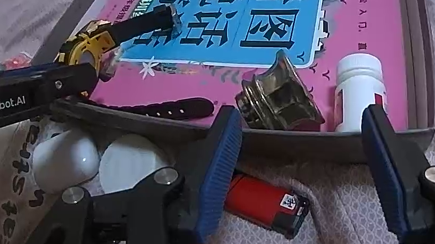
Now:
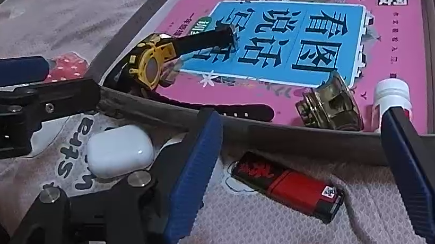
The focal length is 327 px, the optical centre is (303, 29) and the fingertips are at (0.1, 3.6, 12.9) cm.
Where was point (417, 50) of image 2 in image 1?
[391, 11]
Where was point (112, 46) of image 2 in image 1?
[50, 41]
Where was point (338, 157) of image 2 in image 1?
[298, 157]
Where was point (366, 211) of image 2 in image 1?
[336, 223]
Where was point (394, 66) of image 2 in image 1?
[363, 34]
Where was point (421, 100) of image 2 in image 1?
[398, 77]
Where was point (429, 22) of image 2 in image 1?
out of view
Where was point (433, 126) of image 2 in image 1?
[415, 111]
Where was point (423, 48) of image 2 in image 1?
[398, 8]
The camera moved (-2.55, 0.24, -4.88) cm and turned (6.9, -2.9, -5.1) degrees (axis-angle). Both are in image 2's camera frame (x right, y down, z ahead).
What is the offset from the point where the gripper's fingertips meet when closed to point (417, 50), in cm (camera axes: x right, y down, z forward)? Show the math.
In image 1: (391, 11)
Lens distortion: small
With the camera's turn undone = (391, 11) rotated by (-6.9, 2.9, 5.1) degrees = (409, 59)
Disparity in y = 59 - 50 = 9 px, too small to triangulate
Depth by eye ≈ 26.9 cm
Right of the camera ≈ 9.8 cm
Down from the camera ≈ 1.7 cm
Offset = (right, down, depth) - fingertips = (9.8, 1.7, 26.9) - (0.1, 3.6, 12.9) = (9.7, -1.9, 14.0) cm
Would the fingertips close on that exact spot? no
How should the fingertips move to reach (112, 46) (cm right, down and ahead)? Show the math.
In image 1: (50, 41)
Lens distortion: too large to triangulate
Depth by eye ≈ 29.2 cm
Right of the camera ≈ -19.6 cm
Down from the camera ≈ 1.7 cm
Offset = (right, down, depth) - fingertips = (-19.6, 1.7, 29.2) - (0.1, 3.6, 12.9) = (-19.7, -1.9, 16.3) cm
Would the fingertips close on that exact spot? no
